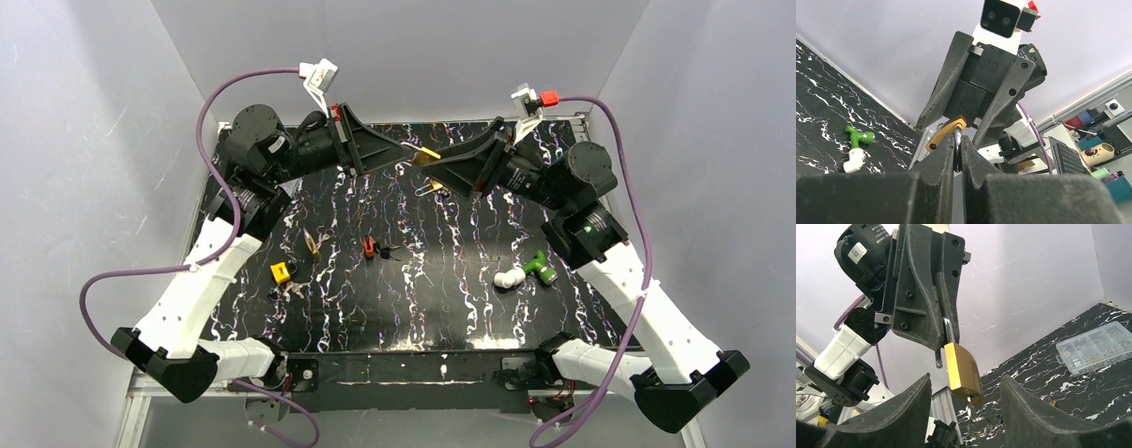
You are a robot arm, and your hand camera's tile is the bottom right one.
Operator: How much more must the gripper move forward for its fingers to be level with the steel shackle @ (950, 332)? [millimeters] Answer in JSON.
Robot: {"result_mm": 31}
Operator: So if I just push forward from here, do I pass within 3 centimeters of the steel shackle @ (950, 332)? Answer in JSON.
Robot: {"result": true}
